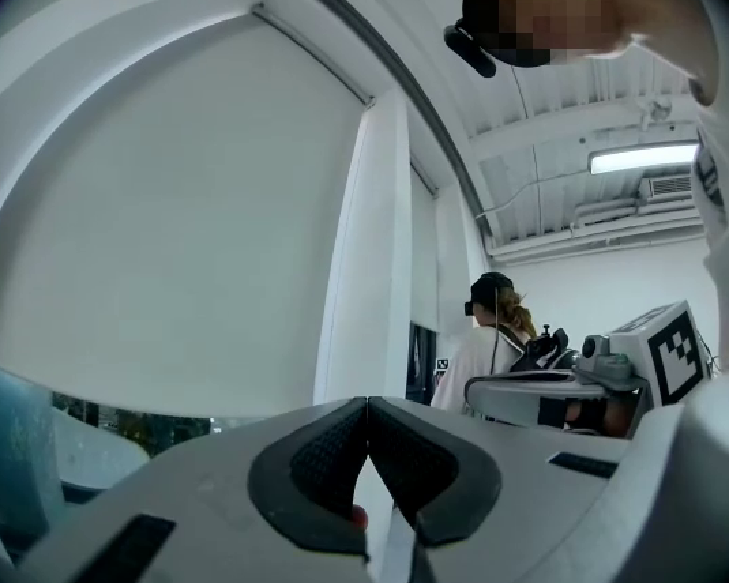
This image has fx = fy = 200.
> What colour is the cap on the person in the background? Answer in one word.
Black
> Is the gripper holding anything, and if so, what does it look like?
Possibly something small, thin and whitish
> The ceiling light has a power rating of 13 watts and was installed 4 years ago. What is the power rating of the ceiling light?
13 watts
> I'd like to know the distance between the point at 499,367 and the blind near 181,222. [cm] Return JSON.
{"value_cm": 89}
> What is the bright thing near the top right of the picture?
It is a rectangular ceiling light.
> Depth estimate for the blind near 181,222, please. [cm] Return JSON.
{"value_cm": 31}
